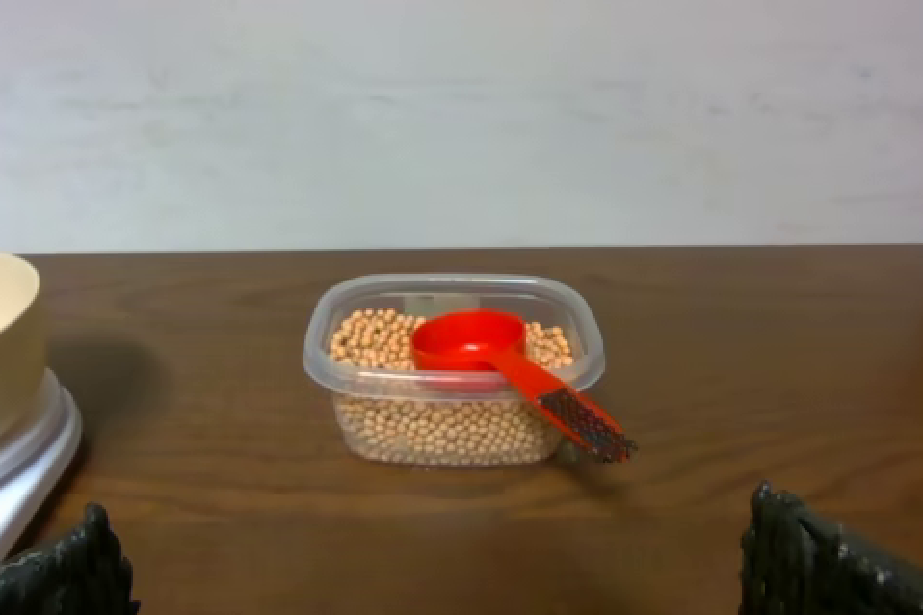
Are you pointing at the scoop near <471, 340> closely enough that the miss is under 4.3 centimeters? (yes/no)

No

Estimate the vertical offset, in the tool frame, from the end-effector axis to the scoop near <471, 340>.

7.5 centimeters down

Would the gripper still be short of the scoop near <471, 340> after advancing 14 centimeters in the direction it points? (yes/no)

Yes

